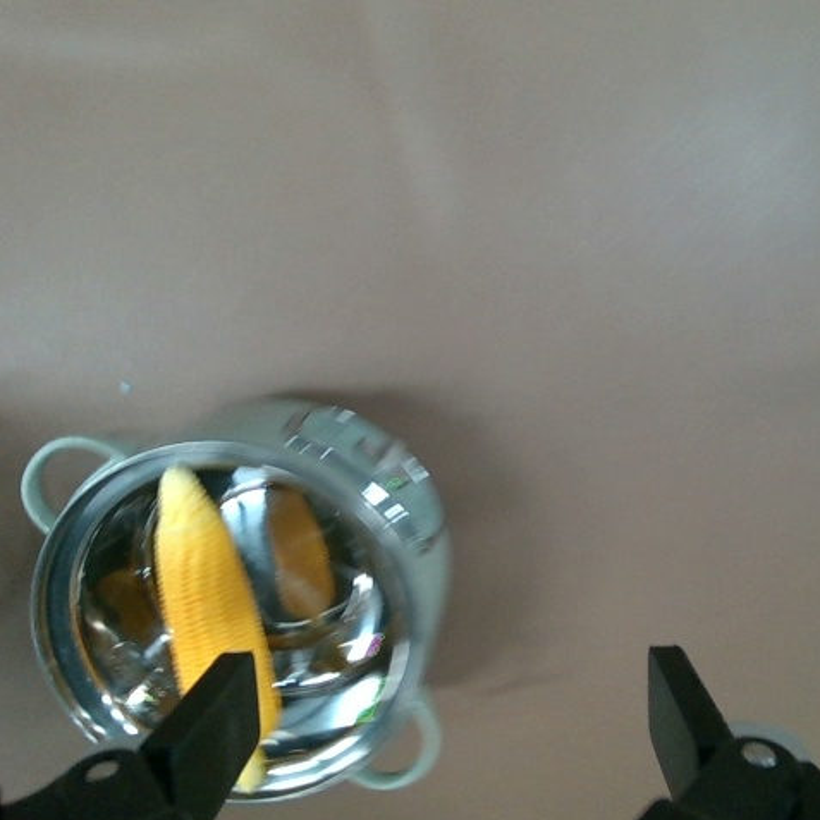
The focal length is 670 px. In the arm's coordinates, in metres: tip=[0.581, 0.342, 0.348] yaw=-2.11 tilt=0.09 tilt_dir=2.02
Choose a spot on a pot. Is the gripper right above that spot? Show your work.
Pot: pixel (413, 516)
Where the gripper would land: (503, 405)
Gap right in the picture ≈ -0.053 m
Gap up in the picture ≈ -0.052 m
Picture right, in the arm's axes = (cos(yaw), sin(yaw)) = (cos(-2.11), sin(-2.11)) = (-0.513, -0.858)
Picture up, in the arm's axes = (-sin(yaw), cos(yaw)) = (0.858, -0.513)
Move = gap right × picture right + gap up × picture up = -0.053 × (-0.513, -0.858) + (-0.052) × (0.858, -0.513) = (-0.017, 0.072) m
New position = tip + move = (0.581, 0.342) + (-0.017, 0.072) = (0.564, 0.414) m
Distance to move = √((-0.017)² + 0.072²) = 0.074 m
Lined up (within 0.02 m)? 0.074 ≥ 0.02, so no
